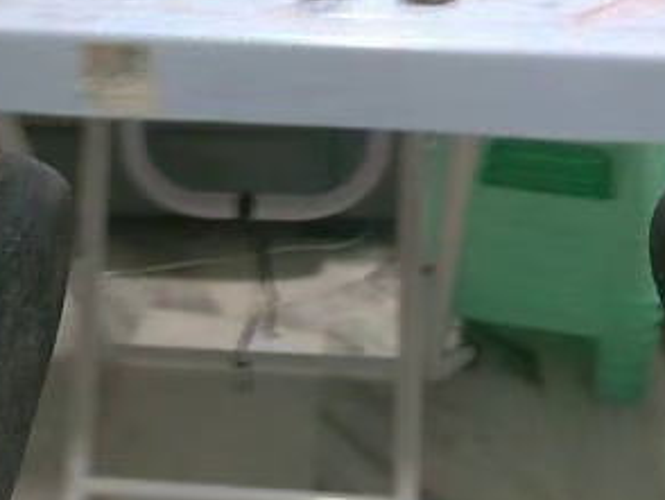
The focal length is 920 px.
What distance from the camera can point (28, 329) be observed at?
0.278 ft

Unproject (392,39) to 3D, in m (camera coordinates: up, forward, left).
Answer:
(0.097, 0.419, -0.027)

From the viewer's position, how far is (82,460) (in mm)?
955

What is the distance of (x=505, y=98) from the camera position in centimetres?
41.8

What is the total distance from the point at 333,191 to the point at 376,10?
0.48 m

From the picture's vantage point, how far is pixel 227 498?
97.4 centimetres

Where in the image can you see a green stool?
(562, 252)

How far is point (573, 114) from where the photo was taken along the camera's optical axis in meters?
0.42

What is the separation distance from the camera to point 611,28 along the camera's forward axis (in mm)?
437

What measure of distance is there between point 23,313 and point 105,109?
1.173 ft

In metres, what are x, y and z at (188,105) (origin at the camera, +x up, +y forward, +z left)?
(0.068, 0.426, 0.067)

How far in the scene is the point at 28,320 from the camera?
0.277ft

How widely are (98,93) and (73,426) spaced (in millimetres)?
602

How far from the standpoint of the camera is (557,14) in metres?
0.45
